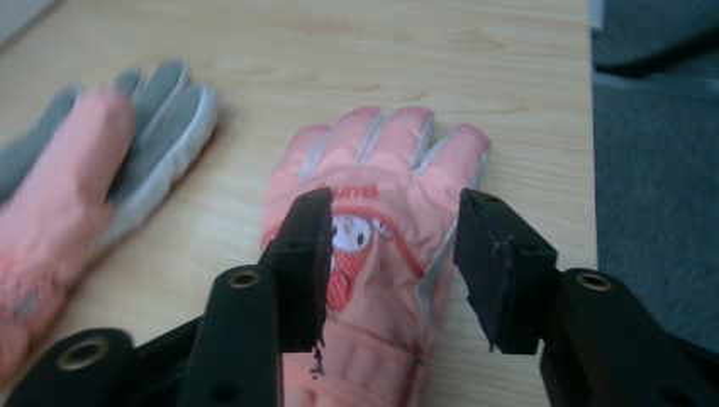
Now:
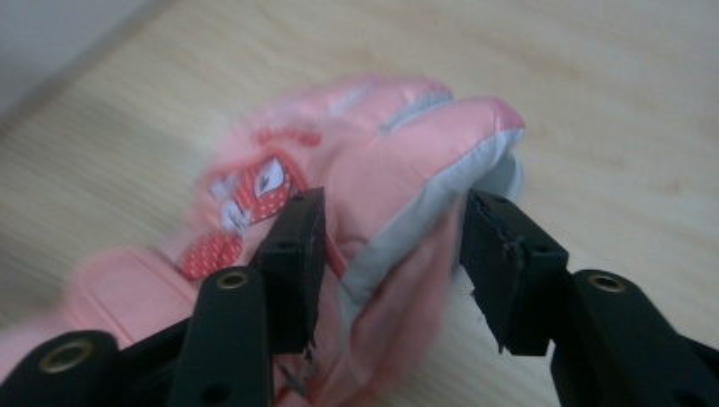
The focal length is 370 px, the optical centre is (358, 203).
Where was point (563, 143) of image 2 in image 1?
[328, 83]
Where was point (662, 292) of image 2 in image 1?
hidden
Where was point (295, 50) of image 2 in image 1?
[107, 67]
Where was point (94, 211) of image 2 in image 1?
out of view
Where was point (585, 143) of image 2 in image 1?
[348, 78]
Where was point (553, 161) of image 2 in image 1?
[317, 99]
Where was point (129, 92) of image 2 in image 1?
out of view
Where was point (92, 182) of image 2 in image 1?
out of view
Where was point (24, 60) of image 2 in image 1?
out of view
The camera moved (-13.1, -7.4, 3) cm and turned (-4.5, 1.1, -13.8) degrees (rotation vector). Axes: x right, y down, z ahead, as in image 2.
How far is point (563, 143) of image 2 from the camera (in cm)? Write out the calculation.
In image 1: (328, 83)
Lens distortion: small
Without the rotation = (328, 83) rotated by (4.5, -1.1, 13.8) degrees = (354, 45)
Disparity in x = 354 − 563 = -209 px
Pixels from centre = 354 − 358 = -4 px
Depth = (focal length × move right − pixels from centre × move ahead) / disparity = (370 × (-13.1) − (-4) × 3) / (-209) = (-4847 − (-12)) / (-209) = -4835 / (-209) = 23.1 cm
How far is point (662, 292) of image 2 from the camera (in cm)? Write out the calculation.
In image 1: hidden, so can't triangulate
Estimated depth ≈ 18.9 cm
